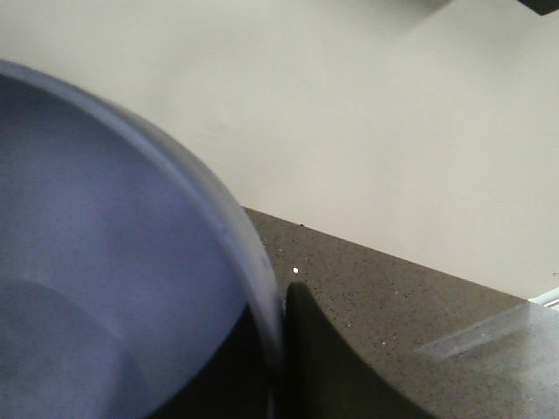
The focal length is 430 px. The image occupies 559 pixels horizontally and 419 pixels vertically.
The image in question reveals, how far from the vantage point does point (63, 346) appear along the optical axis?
0.497 feet

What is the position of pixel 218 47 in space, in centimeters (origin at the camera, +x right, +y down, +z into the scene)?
(-4.8, -11.5, 32.2)

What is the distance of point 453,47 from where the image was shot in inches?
12.57

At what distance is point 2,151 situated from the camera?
13.4 cm

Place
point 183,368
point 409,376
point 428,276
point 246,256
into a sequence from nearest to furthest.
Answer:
point 246,256
point 183,368
point 409,376
point 428,276

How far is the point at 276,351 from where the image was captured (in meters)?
0.087

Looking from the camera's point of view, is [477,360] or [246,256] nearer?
[246,256]

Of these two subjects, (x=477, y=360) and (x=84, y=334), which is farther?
(x=477, y=360)

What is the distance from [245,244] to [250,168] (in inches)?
12.90

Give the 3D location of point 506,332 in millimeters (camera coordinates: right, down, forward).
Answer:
(295, 174, 571)

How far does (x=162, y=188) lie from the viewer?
0.405 feet

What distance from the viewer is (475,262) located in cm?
56.8

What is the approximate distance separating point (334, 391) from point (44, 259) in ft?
0.410

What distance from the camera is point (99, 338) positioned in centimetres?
15.0

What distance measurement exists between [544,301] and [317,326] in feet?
2.281

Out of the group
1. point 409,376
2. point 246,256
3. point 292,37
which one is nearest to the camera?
point 246,256

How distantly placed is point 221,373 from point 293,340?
19 millimetres

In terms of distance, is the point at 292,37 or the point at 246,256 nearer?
the point at 246,256

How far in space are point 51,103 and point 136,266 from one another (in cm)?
5.6

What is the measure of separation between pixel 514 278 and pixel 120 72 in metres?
0.564

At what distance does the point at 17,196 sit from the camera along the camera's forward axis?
0.144 m

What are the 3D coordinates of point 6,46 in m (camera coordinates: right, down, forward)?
(-0.209, -0.116, 0.326)

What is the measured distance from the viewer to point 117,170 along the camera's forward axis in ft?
0.410
